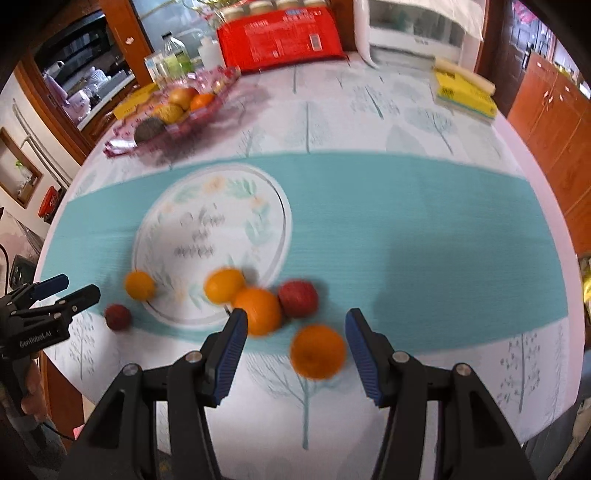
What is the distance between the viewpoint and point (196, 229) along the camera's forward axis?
0.767 feet

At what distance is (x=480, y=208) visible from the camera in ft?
0.662

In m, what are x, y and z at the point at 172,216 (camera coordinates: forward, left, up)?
(0.247, 0.153, 0.046)

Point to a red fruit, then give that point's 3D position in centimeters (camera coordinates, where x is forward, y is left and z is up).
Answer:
(298, 298), at (16.3, -0.2, -3.3)

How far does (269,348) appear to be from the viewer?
176 mm

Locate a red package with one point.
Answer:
(277, 37)

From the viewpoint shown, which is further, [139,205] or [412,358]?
[139,205]

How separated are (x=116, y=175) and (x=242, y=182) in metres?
0.310

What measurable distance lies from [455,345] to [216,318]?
0.219 metres

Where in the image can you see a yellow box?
(464,94)

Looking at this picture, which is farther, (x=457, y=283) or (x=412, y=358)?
(x=457, y=283)

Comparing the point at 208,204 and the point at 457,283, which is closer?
the point at 457,283

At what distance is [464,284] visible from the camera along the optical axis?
0.173 m

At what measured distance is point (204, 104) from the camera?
27.4 cm

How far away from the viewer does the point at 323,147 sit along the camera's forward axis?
0.262 meters

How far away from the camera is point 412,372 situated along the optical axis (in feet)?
0.213

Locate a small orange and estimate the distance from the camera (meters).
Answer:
(224, 285), 0.174 meters

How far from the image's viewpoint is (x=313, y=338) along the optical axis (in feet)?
0.477

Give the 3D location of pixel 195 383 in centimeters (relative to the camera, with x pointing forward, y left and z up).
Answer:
(6.4, 3.5, -4.5)

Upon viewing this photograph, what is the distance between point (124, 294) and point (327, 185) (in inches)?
10.73

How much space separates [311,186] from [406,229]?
0.109 m
